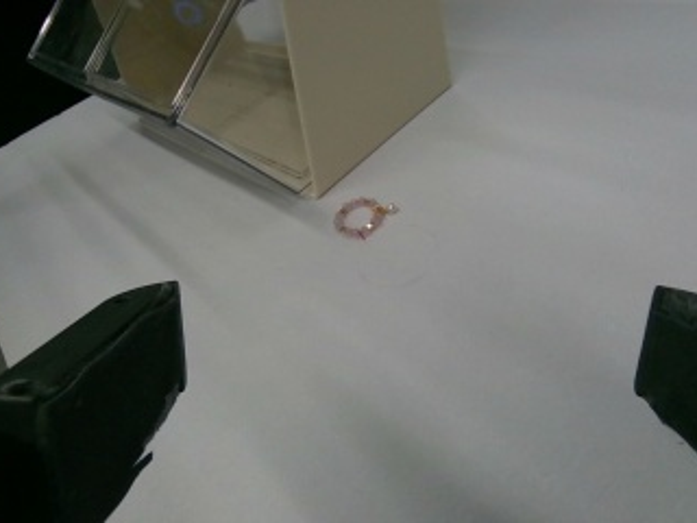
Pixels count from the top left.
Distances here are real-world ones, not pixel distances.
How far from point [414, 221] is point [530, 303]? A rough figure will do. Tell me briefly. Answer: Best guess: 8 cm.
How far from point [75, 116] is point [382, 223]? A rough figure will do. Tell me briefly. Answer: Best guess: 42 cm.
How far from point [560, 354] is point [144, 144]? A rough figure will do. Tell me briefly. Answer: Best guess: 36 cm.
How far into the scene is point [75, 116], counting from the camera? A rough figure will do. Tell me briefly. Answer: 50 cm, roughly.
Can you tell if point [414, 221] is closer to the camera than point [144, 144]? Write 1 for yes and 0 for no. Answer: 1
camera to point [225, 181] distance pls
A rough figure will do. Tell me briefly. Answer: 32 cm.
